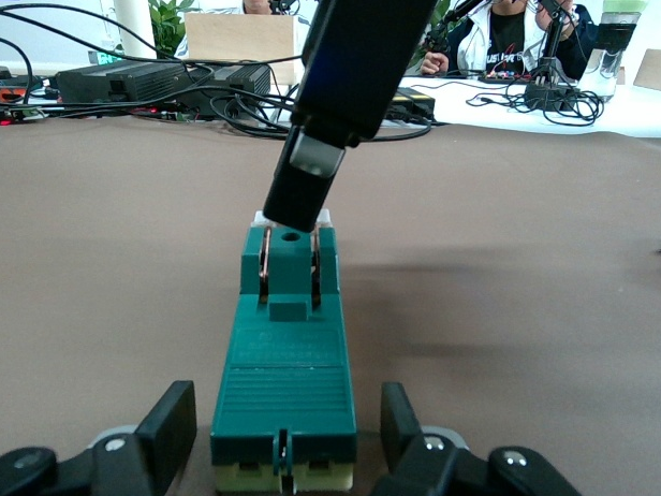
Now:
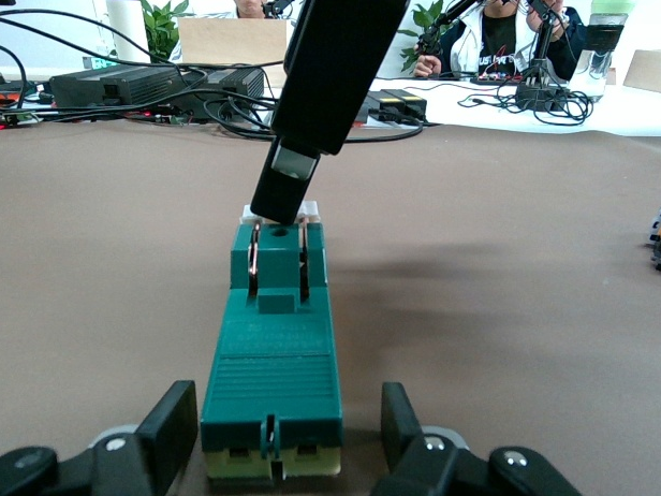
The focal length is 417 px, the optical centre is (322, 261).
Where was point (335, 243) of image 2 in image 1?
[343, 245]
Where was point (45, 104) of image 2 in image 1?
[51, 99]
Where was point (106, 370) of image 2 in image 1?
[113, 376]
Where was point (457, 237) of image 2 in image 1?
[468, 241]
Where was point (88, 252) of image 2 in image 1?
[94, 253]
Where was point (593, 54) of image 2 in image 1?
[605, 53]
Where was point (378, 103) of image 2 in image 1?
hidden
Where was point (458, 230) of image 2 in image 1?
[469, 233]
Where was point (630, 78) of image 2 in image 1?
[640, 78]
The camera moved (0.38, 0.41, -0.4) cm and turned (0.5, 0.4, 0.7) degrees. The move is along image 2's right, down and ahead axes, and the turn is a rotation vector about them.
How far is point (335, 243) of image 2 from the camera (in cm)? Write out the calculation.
Match in image 1: (343, 245)
Lens distortion: small
Corrected for the turn = (343, 245) rotated by (-0.5, -0.4, -0.7) degrees = (340, 248)
Disparity in x = 340 - 335 = 5 px, too small to triangulate
Depth ≈ 28.8 cm
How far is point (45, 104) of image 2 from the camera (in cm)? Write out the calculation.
Match in image 1: (51, 99)
Lens distortion: small
Corrected for the turn = (51, 99) rotated by (-0.5, -0.4, -0.7) degrees = (46, 106)
Disparity in y = 106 - 104 = 2 px, too small to triangulate
Depth ≈ 75.5 cm
